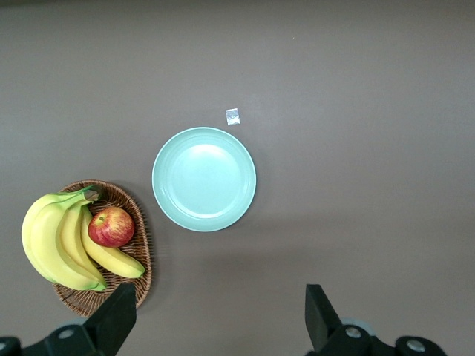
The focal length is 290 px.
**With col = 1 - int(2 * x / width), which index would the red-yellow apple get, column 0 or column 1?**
Column 1

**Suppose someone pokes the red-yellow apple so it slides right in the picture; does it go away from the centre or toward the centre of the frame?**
Toward the centre

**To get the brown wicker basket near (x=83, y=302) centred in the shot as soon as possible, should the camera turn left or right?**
Left

